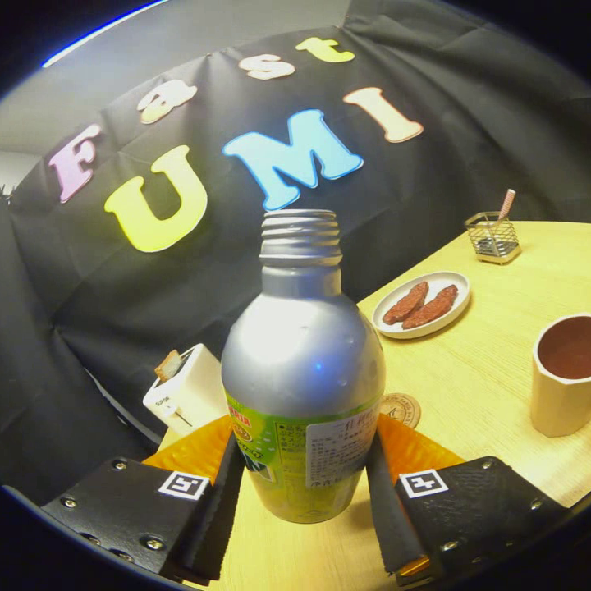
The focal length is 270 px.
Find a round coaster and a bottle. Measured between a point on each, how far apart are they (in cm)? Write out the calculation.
Round coaster: at (401, 407), depth: about 32.4 cm
Bottle: at (301, 369), depth: about 7.7 cm
Gap across the image: about 18.8 cm
Depth gap = 32.4 - 7.7 = 24.7 cm
Straight-line distance = sqrt(gap across the image^2 + depth gap^2) = sqrt(18.8^2 + 24.7^2) = 31.0 cm
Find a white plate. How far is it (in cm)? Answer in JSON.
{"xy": [420, 305], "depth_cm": 52.0}
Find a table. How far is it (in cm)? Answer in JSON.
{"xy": [510, 387], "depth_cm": 24.7}
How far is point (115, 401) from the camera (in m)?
0.719
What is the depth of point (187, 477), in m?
0.067
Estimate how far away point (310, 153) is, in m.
0.678
